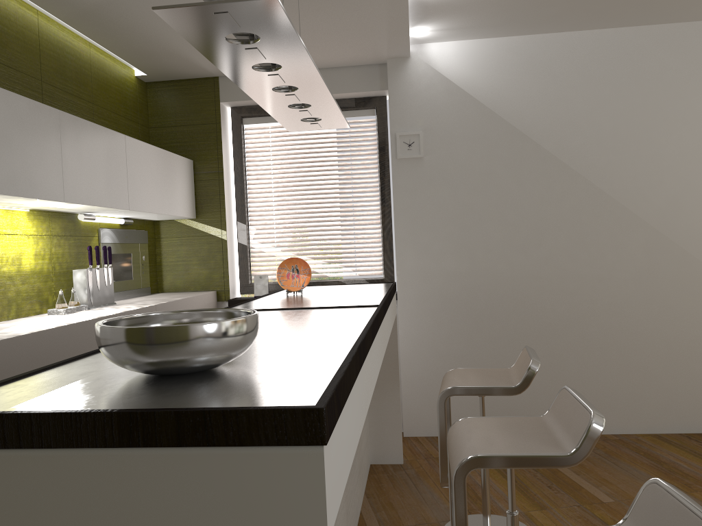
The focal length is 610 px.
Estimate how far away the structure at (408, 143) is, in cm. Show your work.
Edge pixels: (396, 145), (423, 145)
Physical span ~ 19.0 cm
Span in the image = 423 - 396 = 27 px
Distance = focal length * physical span / span in the image = 610 * 19.0 / 27 = 429.3 cm
